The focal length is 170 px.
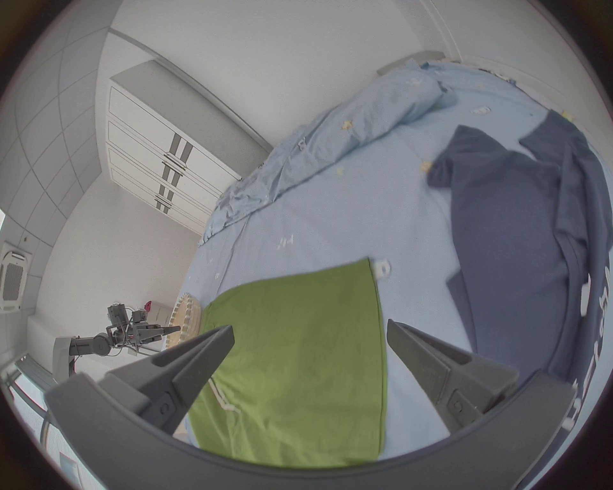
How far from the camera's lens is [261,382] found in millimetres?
218

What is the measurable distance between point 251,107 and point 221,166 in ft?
2.005

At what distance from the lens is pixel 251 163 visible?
1321 mm

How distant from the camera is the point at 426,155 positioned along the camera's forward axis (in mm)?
237

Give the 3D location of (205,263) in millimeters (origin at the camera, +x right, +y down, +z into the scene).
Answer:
(-574, 101, 854)

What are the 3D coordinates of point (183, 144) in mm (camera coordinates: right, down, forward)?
(-946, -778, 968)

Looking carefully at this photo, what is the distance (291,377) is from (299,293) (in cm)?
13.6

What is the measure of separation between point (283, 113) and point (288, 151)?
996 millimetres

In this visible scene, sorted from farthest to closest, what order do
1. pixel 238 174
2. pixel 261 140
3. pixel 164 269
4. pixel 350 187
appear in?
pixel 164 269
pixel 261 140
pixel 238 174
pixel 350 187

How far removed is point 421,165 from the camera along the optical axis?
0.235 meters

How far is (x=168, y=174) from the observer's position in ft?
4.068

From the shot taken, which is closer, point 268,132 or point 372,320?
point 372,320

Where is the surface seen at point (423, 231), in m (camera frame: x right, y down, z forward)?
(0.158, -0.019, 0.193)

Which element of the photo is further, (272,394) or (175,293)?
(175,293)

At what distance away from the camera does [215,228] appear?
3.112 ft

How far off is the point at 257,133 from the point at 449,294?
175.7cm

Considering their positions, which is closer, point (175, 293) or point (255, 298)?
point (255, 298)

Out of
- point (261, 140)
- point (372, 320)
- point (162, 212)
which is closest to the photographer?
point (372, 320)

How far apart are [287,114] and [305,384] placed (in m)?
1.649

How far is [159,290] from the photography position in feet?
7.172

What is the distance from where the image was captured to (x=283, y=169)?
1.755ft

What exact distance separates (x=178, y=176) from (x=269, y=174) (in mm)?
1311

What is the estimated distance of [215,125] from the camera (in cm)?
109.1
